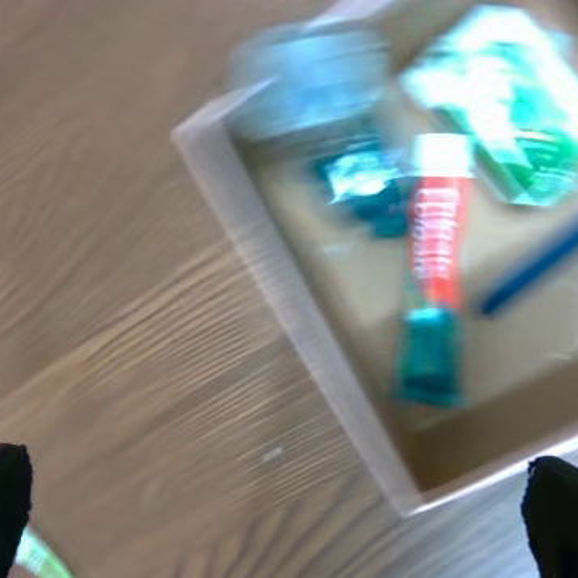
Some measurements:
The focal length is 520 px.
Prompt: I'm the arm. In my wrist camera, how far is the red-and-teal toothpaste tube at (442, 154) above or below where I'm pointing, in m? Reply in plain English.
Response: Jog 0.013 m up.

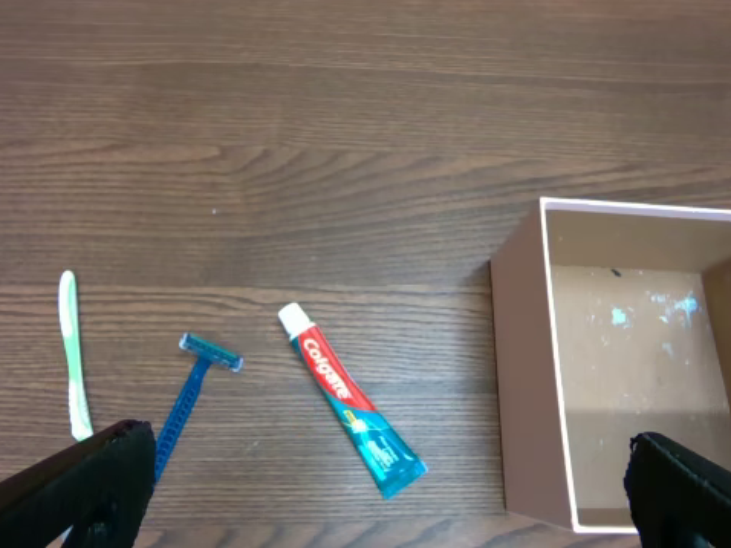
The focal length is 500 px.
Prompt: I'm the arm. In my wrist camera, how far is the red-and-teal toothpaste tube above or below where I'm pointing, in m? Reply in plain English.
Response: Jog 0.182 m down.

